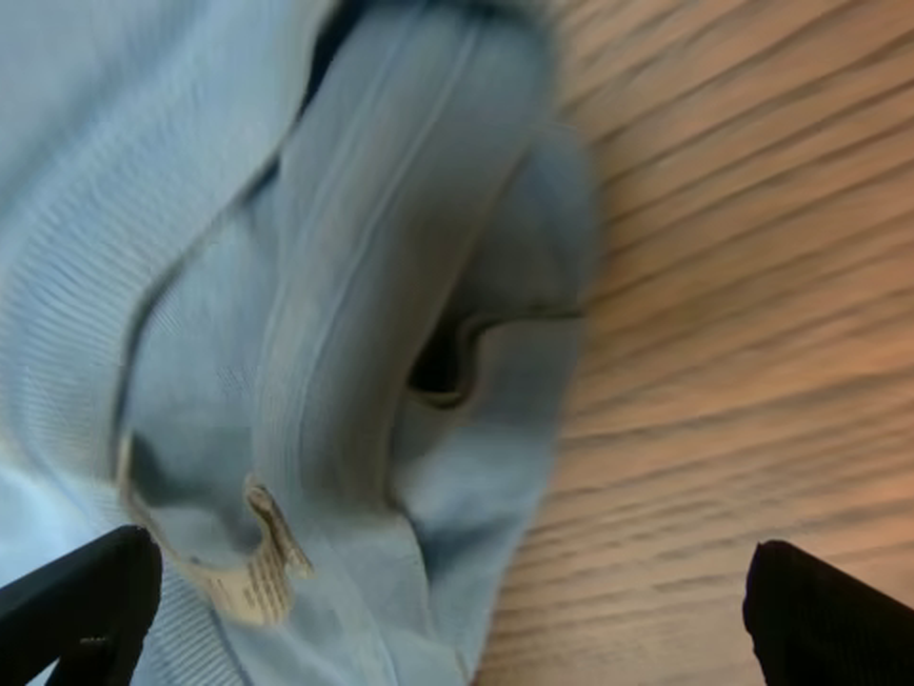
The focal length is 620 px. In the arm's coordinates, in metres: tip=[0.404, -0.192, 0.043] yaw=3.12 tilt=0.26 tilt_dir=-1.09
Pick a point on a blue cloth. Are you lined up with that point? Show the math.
Blue cloth: pixel (170, 263)
Going straight down, the gripper lands at: (479, 450)
Gap right in the picture ≈ -0.074 m
Gap up in the picture ≈ 0.039 m
Picture right, in the arm's axes = (cos(yaw), sin(yaw)) = (cos(3.12), sin(3.12)) = (-1.000, 0.022)
Picture up, in the arm's axes = (-sin(yaw), cos(yaw)) = (-0.022, -1.000)
Move = gap right · picture right + gap up · picture up = -0.074 · (-1.000, 0.022) + 0.039 · (-0.022, -1.000) = (0.073, -0.041) m
New position = tip + move = (0.404, -0.192) + (0.073, -0.041) = (0.477, -0.233) m
Distance to move = √(0.073² + (-0.041)²) = 0.084 m
Lined up (within 0.02 m)? 0.084 ≥ 0.02, so no
